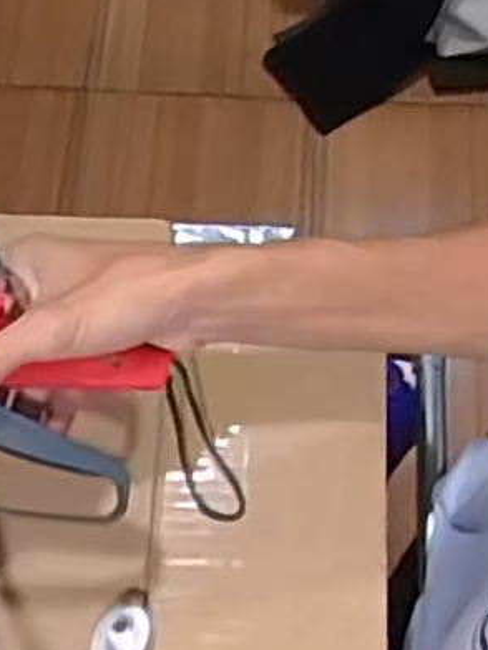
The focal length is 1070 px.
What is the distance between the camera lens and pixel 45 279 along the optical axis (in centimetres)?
52.2

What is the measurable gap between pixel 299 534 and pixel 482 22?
135.7 cm

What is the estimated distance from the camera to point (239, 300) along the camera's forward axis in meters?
0.52

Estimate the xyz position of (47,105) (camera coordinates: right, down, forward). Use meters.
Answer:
(-0.337, -0.379, 1.850)

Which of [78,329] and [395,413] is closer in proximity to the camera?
[78,329]

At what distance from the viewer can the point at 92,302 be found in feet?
1.61

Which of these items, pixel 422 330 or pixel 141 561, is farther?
pixel 141 561

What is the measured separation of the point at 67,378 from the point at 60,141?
1.46 m

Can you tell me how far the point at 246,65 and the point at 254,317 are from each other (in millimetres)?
1386

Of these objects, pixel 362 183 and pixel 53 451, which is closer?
pixel 53 451

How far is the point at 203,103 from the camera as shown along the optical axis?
1.85 m

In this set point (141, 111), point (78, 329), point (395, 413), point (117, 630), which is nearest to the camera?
point (78, 329)

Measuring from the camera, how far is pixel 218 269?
51.2 cm

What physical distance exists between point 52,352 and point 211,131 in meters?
1.46

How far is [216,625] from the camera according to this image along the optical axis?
0.59 meters

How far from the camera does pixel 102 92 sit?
71.90 inches

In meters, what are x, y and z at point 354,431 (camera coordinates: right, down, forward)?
(0.063, 0.061, 0.610)

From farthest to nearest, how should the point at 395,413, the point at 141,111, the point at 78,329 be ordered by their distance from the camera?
the point at 141,111 > the point at 395,413 > the point at 78,329

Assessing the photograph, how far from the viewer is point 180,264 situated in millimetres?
511

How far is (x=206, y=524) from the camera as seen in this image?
23.75 inches

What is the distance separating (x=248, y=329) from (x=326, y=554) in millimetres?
149

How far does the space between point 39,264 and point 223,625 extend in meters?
0.22

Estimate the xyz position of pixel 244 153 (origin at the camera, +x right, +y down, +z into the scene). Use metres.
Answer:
(0.001, -0.317, 1.954)
